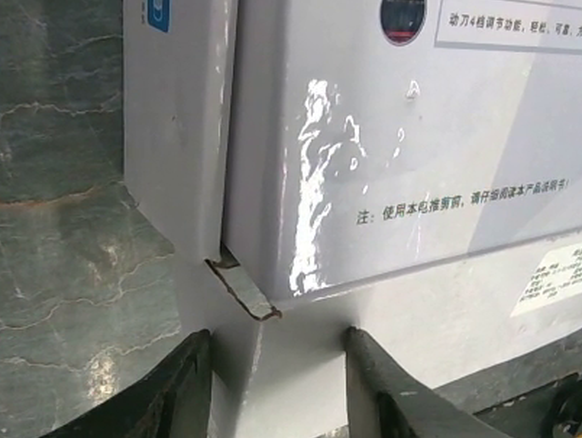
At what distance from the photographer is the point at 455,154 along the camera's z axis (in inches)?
5.57

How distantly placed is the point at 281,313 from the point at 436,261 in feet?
0.162

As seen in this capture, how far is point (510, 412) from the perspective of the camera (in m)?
0.436

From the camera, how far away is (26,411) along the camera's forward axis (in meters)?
0.198

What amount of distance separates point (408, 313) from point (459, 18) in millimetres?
75

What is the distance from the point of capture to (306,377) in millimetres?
144

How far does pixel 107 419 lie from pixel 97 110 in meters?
0.111

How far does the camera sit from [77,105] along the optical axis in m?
0.166

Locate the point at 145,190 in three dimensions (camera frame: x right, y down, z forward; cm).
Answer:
(-4.1, -0.8, 16.2)

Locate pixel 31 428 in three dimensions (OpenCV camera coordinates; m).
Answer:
(-0.096, 0.077, 0.202)

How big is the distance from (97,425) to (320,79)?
73 mm

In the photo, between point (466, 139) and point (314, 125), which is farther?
point (466, 139)

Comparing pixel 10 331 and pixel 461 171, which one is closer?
pixel 461 171

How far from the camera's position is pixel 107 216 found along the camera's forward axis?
18.6 cm

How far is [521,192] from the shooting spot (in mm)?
163

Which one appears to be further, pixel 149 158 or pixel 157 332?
pixel 157 332

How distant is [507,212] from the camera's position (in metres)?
0.163

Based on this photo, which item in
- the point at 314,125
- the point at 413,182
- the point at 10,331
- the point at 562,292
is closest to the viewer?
the point at 314,125

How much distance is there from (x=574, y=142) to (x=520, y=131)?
0.028 metres

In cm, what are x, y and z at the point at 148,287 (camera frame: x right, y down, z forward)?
(-5.2, 2.5, 20.6)

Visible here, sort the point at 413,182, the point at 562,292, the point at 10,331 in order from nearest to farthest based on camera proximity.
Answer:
1. the point at 413,182
2. the point at 10,331
3. the point at 562,292

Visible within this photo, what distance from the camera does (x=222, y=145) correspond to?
0.123 meters

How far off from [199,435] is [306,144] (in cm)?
6.5
